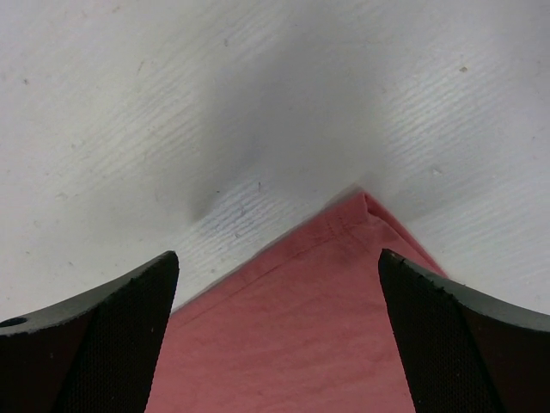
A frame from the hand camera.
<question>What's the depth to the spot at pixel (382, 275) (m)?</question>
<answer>approximately 0.149 m</answer>
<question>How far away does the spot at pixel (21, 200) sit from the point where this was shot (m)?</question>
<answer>approximately 0.159 m</answer>
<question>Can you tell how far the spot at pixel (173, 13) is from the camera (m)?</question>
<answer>approximately 0.118 m</answer>
